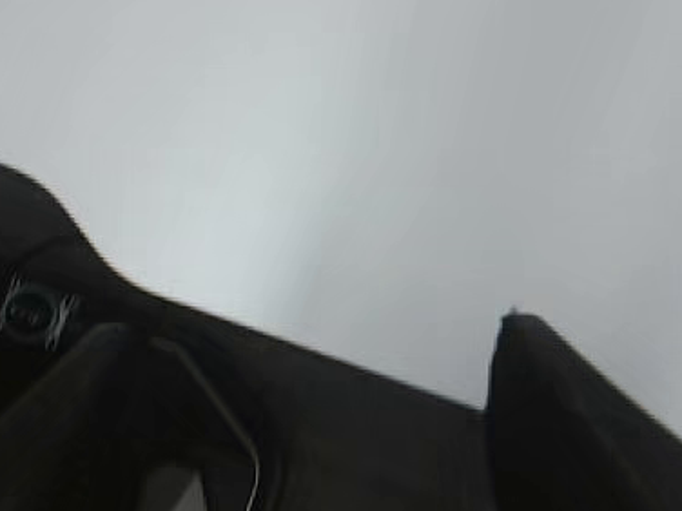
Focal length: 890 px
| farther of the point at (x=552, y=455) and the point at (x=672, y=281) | point at (x=672, y=281) |
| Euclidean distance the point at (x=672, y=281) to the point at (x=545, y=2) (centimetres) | 10.9 |
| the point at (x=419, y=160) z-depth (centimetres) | 31.8 |
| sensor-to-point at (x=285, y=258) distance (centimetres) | 31.8 |
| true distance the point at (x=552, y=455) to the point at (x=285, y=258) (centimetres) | 22.5 |
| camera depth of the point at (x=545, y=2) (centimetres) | 31.9 |
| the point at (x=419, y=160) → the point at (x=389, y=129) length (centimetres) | 1.6 |
